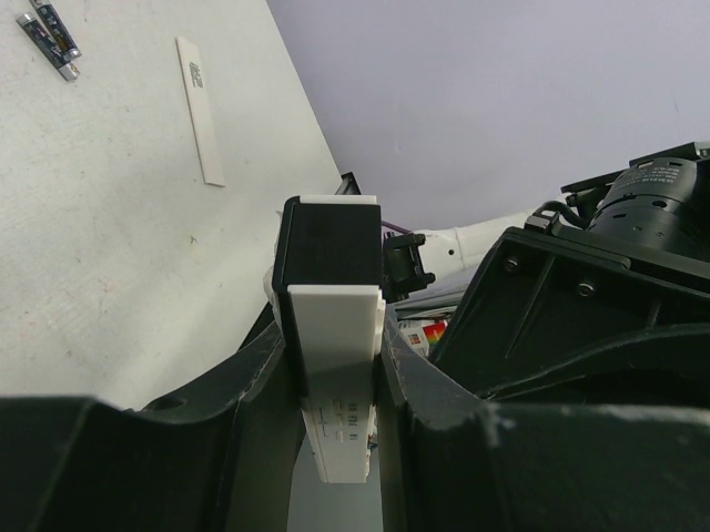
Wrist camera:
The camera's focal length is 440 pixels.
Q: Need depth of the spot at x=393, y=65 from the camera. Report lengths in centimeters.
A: Roughly 68.8 centimeters
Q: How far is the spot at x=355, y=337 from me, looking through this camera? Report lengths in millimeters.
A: Roughly 101 millimeters
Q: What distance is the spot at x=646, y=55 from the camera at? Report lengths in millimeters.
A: Roughly 638 millimeters
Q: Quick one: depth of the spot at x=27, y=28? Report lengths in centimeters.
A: Roughly 28.0 centimeters
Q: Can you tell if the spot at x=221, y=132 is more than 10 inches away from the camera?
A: Yep
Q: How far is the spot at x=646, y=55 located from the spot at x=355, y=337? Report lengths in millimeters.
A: Roughly 767 millimeters
